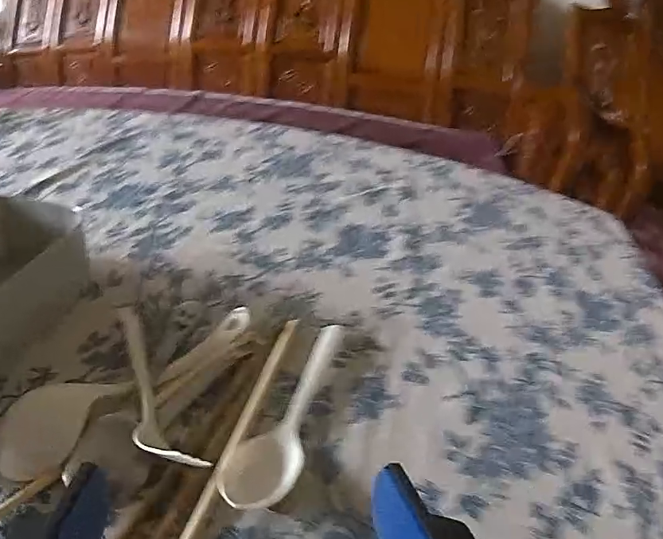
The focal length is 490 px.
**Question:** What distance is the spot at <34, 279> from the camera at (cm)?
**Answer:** 26.2 centimetres.

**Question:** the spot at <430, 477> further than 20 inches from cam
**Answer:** No.

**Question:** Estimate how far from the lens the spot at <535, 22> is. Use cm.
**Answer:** 114.3 centimetres.

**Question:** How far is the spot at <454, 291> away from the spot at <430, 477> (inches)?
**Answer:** 7.2 inches.

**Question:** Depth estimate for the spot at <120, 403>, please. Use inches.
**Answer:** 9.5 inches.

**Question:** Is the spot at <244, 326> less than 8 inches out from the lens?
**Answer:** No.

